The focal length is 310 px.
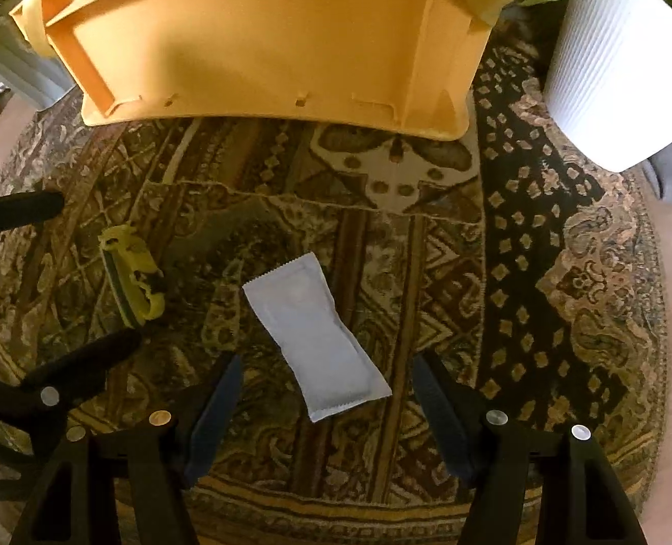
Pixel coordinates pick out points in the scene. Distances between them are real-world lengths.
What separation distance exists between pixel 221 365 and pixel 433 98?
6.42 inches

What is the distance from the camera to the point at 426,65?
0.409ft

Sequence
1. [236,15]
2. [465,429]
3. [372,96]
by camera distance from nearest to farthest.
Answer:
[465,429], [236,15], [372,96]

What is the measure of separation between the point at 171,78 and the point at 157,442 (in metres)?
0.203

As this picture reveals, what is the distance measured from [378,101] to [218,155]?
100 millimetres

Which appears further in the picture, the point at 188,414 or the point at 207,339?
the point at 207,339

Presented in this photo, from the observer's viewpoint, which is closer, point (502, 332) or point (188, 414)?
point (188, 414)

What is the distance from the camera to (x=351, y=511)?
112mm

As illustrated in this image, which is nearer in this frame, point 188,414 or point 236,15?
point 188,414

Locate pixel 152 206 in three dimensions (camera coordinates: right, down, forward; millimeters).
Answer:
(-109, -39, 161)

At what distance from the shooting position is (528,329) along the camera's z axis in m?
0.139

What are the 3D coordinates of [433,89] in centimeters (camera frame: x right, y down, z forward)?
(5.2, -9.7, 13.9)

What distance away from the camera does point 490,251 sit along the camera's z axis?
0.152 metres

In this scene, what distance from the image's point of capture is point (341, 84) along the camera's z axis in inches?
6.03

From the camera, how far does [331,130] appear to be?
17.7cm

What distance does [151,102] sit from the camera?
170 millimetres

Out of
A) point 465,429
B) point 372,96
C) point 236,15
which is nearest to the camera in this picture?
point 465,429

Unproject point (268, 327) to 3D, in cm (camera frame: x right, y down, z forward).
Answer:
(-3.1, 2.5, 13.9)

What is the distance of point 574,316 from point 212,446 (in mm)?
186

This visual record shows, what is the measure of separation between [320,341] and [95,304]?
0.133m

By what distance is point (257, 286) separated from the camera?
145mm

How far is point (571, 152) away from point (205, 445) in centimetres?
28.0

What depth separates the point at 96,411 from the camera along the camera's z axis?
4.80 inches
